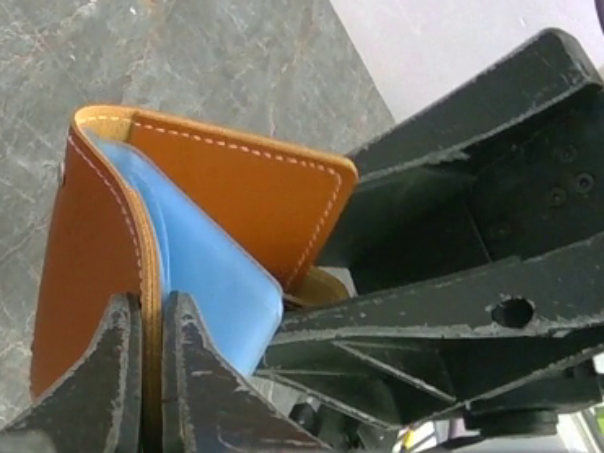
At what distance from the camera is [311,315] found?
0.184 meters

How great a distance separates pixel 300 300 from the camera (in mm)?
207

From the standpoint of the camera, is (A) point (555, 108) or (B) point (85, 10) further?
(B) point (85, 10)

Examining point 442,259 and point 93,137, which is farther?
point 442,259

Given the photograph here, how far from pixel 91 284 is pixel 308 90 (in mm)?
465

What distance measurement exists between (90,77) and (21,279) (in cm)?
13.4

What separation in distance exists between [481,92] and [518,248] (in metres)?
0.046

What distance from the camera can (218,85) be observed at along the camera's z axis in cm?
49.2

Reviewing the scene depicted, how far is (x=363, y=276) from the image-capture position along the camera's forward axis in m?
0.247

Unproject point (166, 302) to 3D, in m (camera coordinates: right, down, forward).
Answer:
(-0.026, 0.014, 0.132)

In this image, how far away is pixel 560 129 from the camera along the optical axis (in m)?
0.211

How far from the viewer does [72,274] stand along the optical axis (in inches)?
6.30

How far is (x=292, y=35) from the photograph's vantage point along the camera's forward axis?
23.65 inches

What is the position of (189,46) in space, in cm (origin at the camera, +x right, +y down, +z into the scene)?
(-7.8, -12.4, 47.7)

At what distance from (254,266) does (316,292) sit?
0.057m

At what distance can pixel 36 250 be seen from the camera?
0.327 meters

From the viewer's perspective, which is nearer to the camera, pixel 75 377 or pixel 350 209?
pixel 75 377
